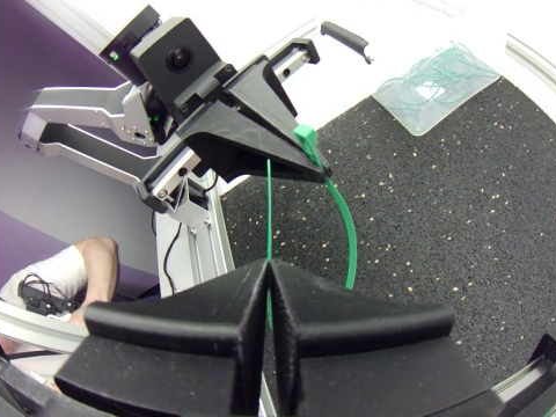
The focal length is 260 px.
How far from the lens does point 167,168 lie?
163 millimetres

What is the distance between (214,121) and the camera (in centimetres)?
13.4

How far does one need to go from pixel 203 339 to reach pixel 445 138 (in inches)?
16.03

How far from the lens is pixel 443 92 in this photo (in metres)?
0.342

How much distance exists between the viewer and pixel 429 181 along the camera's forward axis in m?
0.320

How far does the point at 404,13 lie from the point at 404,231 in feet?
1.897

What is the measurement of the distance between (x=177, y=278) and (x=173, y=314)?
536 millimetres

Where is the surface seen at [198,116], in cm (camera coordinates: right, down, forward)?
(-4.9, -5.7, 15.0)

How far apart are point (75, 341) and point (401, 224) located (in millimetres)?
396

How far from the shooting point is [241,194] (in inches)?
19.80

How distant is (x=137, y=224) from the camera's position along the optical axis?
5.337ft

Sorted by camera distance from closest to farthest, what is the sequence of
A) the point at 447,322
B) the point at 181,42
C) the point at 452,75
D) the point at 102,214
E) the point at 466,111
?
1. the point at 447,322
2. the point at 181,42
3. the point at 466,111
4. the point at 452,75
5. the point at 102,214

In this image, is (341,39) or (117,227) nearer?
(341,39)

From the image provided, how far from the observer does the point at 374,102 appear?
0.418 m

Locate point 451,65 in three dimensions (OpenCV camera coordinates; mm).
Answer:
(312, -249, 342)

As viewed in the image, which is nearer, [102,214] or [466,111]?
[466,111]

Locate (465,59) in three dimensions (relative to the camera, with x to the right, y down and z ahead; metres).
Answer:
(0.343, -0.263, 0.329)

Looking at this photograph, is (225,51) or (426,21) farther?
(225,51)

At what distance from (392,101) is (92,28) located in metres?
0.706

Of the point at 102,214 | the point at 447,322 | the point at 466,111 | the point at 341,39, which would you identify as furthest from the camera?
the point at 102,214

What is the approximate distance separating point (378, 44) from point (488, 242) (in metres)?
0.480

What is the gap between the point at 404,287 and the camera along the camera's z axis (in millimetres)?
288

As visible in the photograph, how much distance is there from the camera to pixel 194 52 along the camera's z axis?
140 mm
